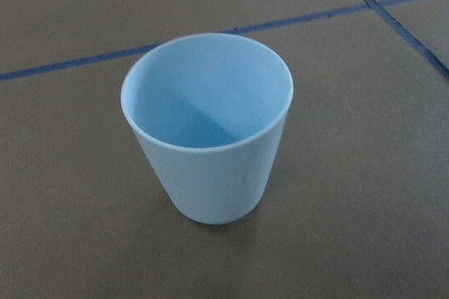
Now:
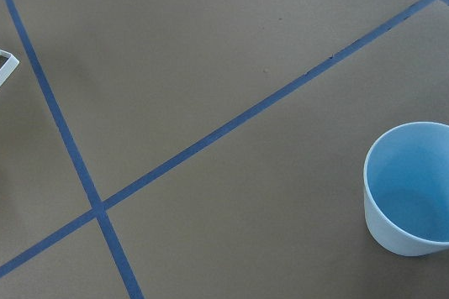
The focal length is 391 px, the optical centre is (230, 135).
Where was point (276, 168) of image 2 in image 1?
[112, 105]
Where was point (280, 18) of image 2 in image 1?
out of view
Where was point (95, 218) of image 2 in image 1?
out of view
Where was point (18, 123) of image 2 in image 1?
out of view
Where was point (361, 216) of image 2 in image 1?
hidden
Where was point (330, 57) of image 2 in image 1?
[234, 28]
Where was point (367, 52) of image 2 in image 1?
[274, 33]
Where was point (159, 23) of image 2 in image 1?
out of view
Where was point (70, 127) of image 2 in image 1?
out of view
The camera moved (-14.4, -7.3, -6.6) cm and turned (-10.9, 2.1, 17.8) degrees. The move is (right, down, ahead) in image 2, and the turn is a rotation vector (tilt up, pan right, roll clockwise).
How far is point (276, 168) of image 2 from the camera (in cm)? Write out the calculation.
In image 1: (112, 105)
Lens distortion: small
Without the rotation = (112, 105) rotated by (10.9, -2.1, -17.8) degrees = (78, 70)
Parallax in x = 78 - 276 = -198 px
Pixels from centre = 78 - 230 = -152 px
Depth = (focal length * move right - pixels from centre * move ahead) / parallax = (391 * (-14.4) - (-152) * (-6.6)) / (-198) = (-5630.4 - 1003.2) / (-198) = -6633.6 / (-198) = 33.5 cm
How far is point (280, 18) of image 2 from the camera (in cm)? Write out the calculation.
In image 1: out of view, so can't triangulate
Depth by eye: about 41.9 cm
